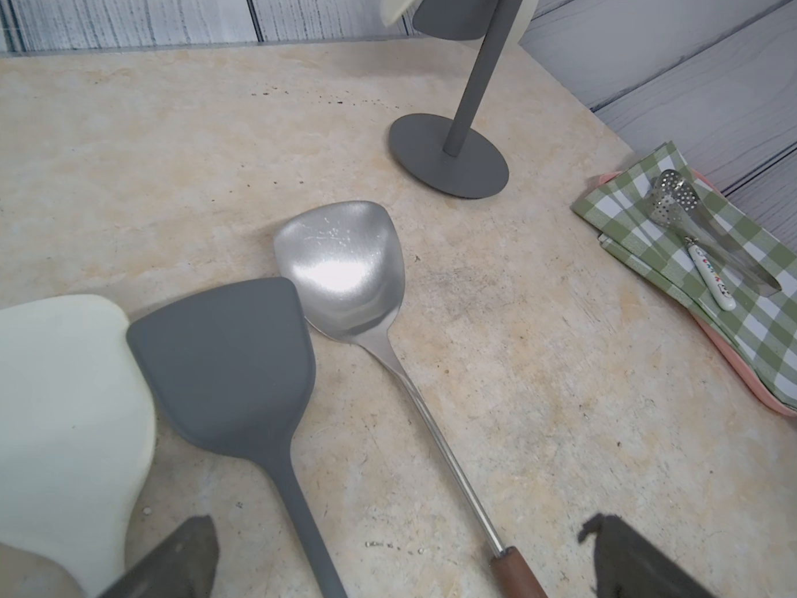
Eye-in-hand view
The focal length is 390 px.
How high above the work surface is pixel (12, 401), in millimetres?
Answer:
It's 37 mm up.
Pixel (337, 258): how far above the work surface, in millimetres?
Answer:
Its height is 33 mm.
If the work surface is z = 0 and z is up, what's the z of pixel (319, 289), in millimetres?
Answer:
It's 23 mm up.
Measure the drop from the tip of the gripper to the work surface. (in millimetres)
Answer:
The tips are 144 mm up.
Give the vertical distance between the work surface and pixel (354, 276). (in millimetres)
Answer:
It's 26 mm up.
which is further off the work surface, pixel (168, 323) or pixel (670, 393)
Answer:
Pixel (168, 323) is higher.
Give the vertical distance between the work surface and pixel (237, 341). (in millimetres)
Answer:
Its height is 35 mm.
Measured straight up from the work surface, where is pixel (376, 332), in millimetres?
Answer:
Its height is 0 mm.
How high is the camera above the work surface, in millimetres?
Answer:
The camera is at 247 mm.
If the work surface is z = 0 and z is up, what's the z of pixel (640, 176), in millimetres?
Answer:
It's 22 mm up.
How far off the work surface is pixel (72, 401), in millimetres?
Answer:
It's 33 mm up.
